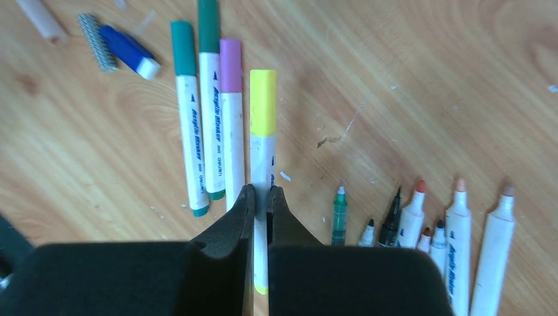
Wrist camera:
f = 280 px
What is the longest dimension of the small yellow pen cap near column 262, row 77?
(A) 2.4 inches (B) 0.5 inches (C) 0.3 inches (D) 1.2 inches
(D) 1.2 inches

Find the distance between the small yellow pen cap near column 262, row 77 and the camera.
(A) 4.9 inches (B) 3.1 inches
(A) 4.9 inches

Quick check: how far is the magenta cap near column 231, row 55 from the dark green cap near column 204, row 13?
1.1 inches

